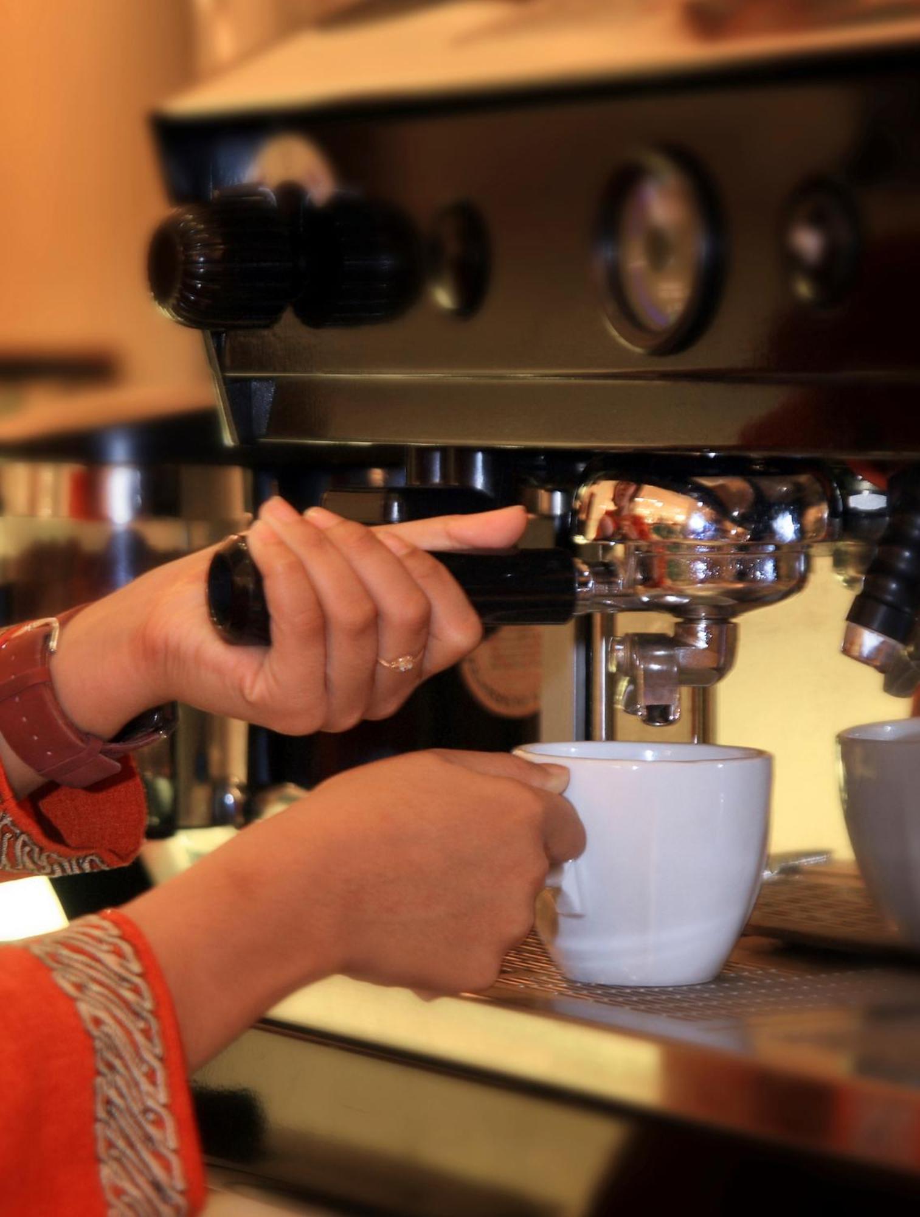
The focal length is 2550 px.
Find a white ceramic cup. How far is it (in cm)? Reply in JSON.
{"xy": [655, 859], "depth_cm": 84.6}
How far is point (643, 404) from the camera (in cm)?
88.7
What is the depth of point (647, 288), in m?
0.866
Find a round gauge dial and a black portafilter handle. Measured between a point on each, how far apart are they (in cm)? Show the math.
Round gauge dial: at (656, 253), depth: about 85.8 cm
Black portafilter handle: at (475, 572), depth: about 86.7 cm
Difference across the image: about 12.3 cm
Depth difference = 86.7 - 85.8 = 0.9 cm
Total distance = sqrt(difference across the image^2 + depth difference^2) = sqrt(12.3^2 + 0.9^2) = 12.3 cm
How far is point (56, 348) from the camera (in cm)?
116.6
